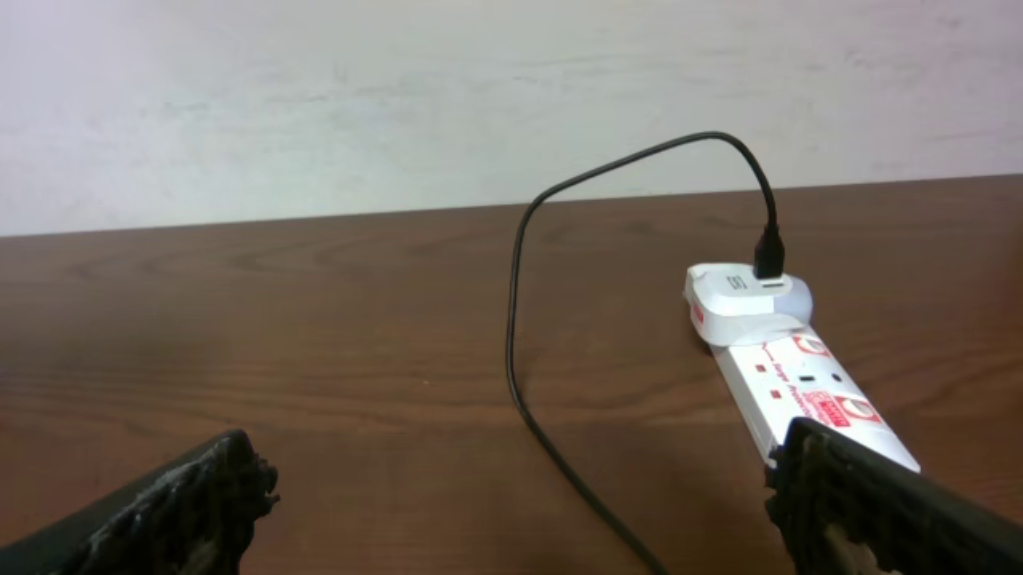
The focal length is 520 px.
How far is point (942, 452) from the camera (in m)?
0.276
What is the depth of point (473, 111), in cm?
55.8
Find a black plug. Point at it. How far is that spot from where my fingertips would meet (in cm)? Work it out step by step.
Where the fingertips would meet: pixel (505, 475), depth: about 9.5 cm
Black plug: pixel (769, 254), depth: about 32.5 cm
Ahead = object depth - fingertip depth = 32.5 - 9.5 = 23.0 cm
Right of the fingertips: about 16.6 cm
Down from the fingertips: about -5.4 cm
Straight-line distance = sqrt(ahead^2 + right^2 + down^2) = sqrt(23.0^2 + 16.6^2 + (-5.4)^2) = 28.9 cm
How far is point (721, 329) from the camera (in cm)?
32.6
